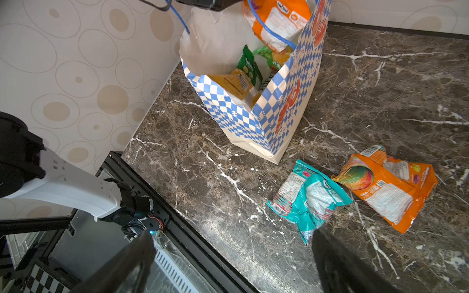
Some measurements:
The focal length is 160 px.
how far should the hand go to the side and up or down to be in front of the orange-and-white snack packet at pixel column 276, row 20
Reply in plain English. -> The lateral and vertical move bringing the gripper in line with the orange-and-white snack packet at pixel column 276, row 20 is 6.7 centimetres right and 13.8 centimetres up.
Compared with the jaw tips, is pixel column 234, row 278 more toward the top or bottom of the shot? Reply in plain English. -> Pixel column 234, row 278 is closer to the bottom edge than the jaw tips.
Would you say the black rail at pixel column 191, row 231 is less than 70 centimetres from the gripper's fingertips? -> yes
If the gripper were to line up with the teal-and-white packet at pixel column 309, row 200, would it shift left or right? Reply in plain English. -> From the hand's current position, the teal-and-white packet at pixel column 309, row 200 is to the right.
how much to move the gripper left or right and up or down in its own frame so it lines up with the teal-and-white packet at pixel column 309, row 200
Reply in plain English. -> In the gripper's frame, pointing the fingers straight at the teal-and-white packet at pixel column 309, row 200 calls for a shift of 16.4 centimetres right and 17.2 centimetres down.
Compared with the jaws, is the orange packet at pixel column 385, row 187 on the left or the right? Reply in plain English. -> With the gripper as reference, the orange packet at pixel column 385, row 187 sits to the right.
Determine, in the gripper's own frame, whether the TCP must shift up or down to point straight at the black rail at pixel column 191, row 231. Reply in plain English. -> In gripper coordinates, pointing straight at the black rail at pixel column 191, row 231 requires the gripper to move down.
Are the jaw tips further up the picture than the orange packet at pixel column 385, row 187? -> No.
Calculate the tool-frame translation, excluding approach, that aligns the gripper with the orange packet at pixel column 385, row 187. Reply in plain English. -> To center the orange packet at pixel column 385, row 187 on the tool axis, the gripper moves 28.2 centimetres right and 11.5 centimetres down.
